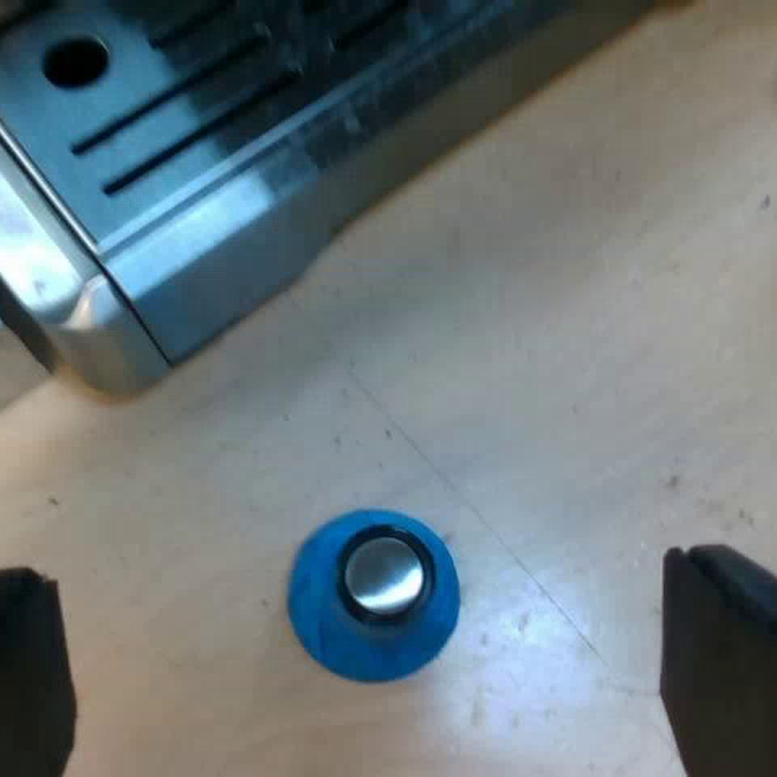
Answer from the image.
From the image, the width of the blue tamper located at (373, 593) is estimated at fifty millimetres.
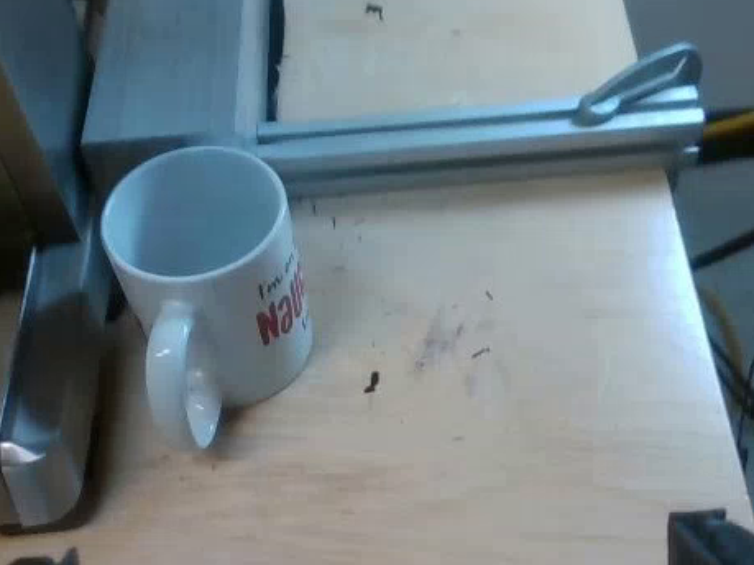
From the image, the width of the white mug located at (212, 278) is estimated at seventy-five millimetres.
